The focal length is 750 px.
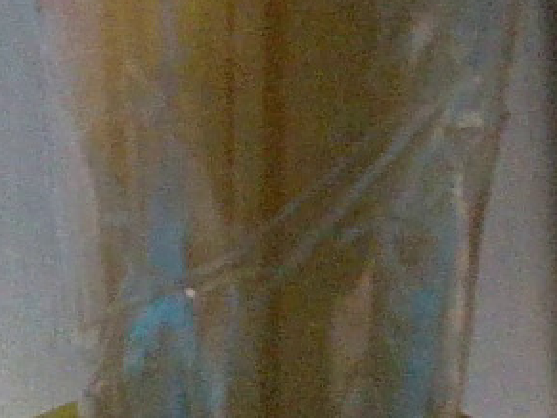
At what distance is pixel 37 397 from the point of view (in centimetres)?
11.6

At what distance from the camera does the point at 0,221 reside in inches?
4.56

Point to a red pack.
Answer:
(282, 162)

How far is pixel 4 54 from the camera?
11.6 cm

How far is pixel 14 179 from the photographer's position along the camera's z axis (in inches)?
4.58

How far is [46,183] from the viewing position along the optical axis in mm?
117

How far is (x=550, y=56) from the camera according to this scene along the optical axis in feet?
0.429

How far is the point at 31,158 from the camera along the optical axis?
11.7 centimetres
